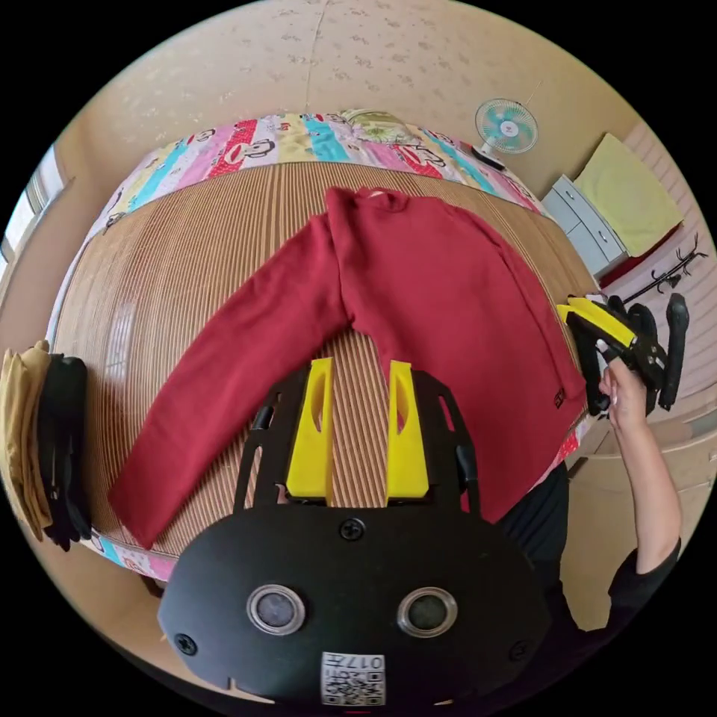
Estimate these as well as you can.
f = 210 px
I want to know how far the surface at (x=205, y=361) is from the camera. About 12.4 inches.
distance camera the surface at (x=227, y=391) About 12.0 inches.
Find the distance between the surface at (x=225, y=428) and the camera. About 11.3 inches.
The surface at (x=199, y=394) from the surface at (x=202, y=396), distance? About 0.2 inches.
